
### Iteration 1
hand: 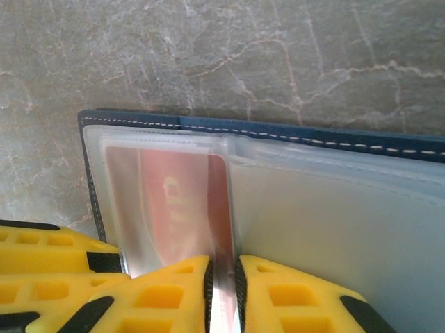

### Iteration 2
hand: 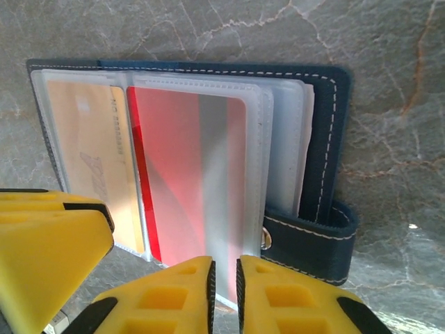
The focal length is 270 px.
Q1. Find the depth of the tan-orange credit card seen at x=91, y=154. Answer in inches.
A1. 5

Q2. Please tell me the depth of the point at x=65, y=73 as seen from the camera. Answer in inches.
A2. 5

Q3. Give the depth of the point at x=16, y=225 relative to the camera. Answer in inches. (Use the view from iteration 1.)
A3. 5

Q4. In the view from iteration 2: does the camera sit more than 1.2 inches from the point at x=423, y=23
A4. yes

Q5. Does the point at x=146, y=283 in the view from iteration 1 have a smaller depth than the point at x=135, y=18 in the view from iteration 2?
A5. yes

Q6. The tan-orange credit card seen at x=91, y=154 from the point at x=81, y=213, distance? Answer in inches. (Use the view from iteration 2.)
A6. 2

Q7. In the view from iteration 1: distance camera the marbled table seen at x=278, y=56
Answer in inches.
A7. 3

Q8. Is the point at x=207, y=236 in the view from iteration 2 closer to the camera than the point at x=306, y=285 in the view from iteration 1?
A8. no

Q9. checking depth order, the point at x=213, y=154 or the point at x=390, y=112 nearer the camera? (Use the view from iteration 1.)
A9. point at x=390, y=112

